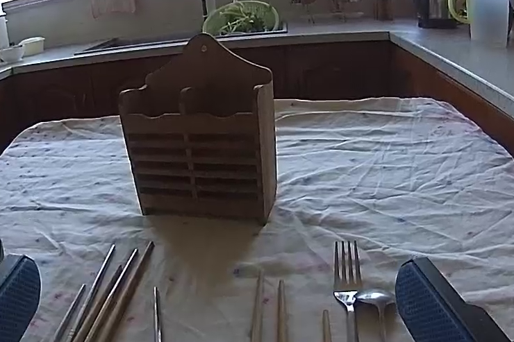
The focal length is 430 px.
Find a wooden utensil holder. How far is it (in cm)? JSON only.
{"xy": [200, 123], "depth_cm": 40.6}
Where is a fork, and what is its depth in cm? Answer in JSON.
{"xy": [346, 263], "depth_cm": 33.4}
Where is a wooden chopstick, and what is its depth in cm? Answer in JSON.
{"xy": [258, 307], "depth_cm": 30.5}
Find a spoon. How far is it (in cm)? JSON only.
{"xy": [378, 298], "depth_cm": 28.9}
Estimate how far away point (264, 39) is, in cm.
137.2
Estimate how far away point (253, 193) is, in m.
0.42
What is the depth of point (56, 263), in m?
0.39
